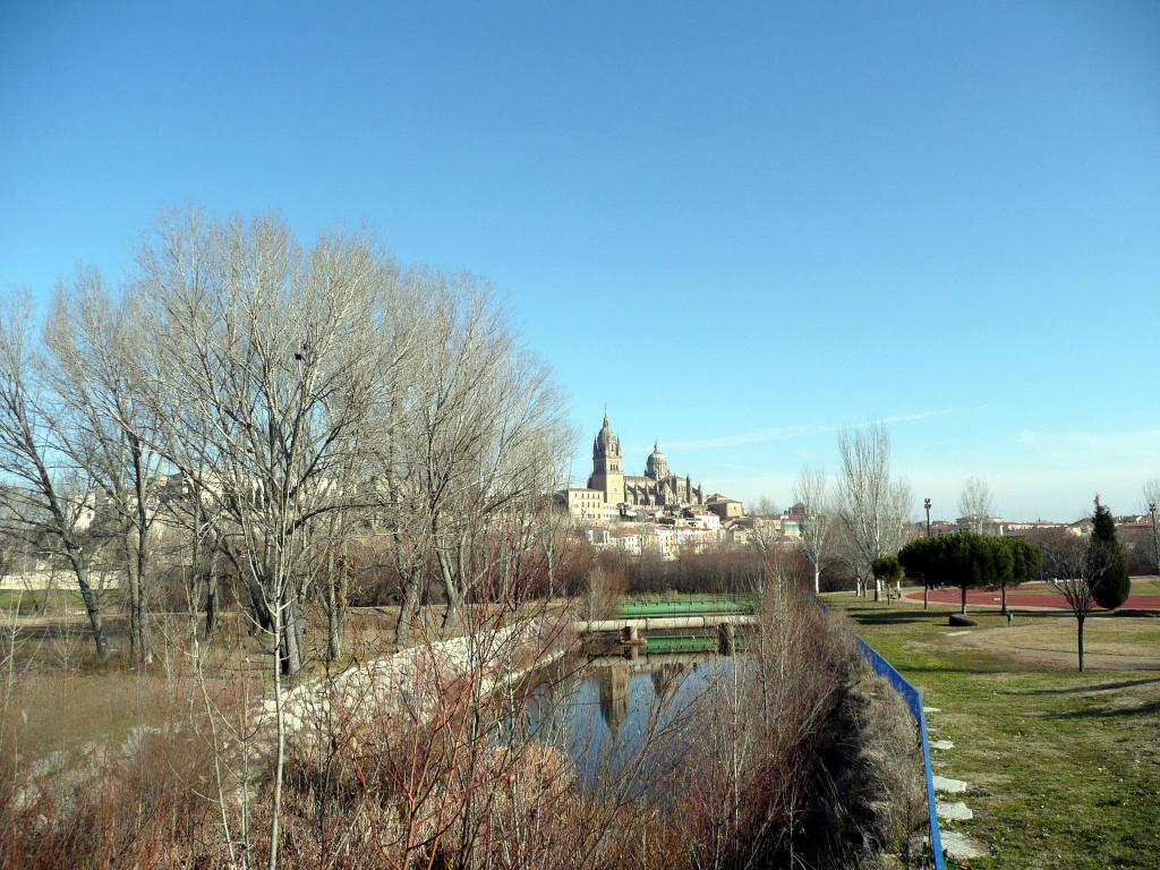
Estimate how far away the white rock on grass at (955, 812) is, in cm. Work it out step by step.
Edge pixels: (937, 811), (972, 811)
Real span ≈ 34.6 cm
Span in pixels = 972 - 937 = 35 px
Focal length ≈ 830 px
Distance from the camera = focal length · real span / span in pixels = 830 · 34.6 / 35 = 820.5 cm
